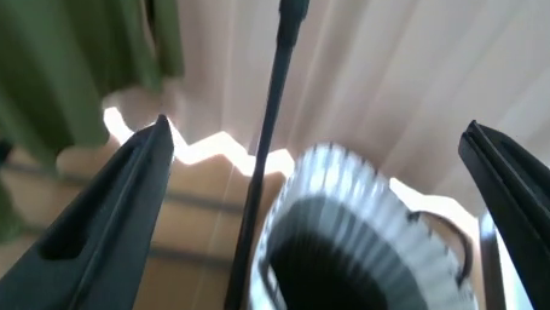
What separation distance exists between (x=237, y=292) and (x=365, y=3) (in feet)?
2.478

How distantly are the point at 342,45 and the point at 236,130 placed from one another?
440 mm

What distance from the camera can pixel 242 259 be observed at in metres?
1.065

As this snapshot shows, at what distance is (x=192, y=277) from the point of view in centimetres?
103.4

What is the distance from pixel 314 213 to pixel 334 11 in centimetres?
43.1

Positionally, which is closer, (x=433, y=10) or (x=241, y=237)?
(x=433, y=10)

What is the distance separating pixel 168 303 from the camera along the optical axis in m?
0.999

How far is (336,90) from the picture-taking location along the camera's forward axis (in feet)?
2.996

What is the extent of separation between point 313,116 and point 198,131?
0.351 meters

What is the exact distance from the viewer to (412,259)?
747 mm

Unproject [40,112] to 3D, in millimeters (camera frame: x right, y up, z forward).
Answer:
(-367, 68, 628)

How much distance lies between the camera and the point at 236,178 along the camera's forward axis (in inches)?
46.23

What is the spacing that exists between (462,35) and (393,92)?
0.658 ft

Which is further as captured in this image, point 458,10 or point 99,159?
point 99,159

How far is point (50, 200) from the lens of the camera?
1.047 m

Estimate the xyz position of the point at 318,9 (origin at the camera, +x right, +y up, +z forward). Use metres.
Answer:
(0.082, 0.273, 0.729)

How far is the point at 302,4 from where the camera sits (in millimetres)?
426

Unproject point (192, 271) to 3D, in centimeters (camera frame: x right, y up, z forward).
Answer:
(-21.4, -30.6, 104.1)

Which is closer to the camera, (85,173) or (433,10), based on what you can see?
(433,10)

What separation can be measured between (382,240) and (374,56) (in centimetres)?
38.6

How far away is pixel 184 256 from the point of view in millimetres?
1054
